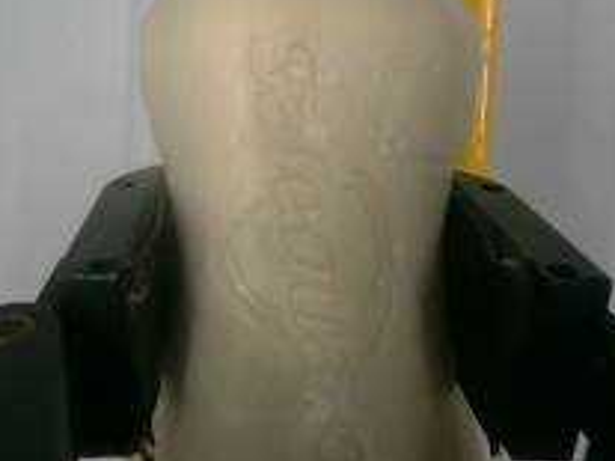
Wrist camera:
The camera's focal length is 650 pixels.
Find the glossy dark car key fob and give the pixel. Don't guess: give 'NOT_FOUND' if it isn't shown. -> NOT_FOUND
